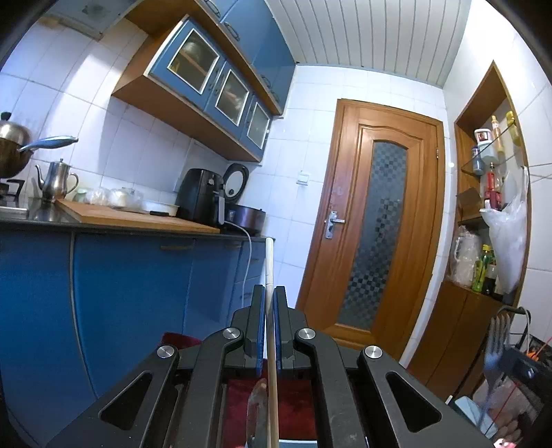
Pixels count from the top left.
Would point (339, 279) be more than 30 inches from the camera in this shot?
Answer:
Yes.
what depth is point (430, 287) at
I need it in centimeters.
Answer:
About 110.3 centimeters.
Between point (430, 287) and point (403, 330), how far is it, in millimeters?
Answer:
About 343 millimeters.
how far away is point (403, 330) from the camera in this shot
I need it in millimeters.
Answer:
About 1144 millimeters.
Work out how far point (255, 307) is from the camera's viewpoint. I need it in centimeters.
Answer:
About 9.9 centimeters.
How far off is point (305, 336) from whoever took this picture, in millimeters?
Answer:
About 78 millimeters.
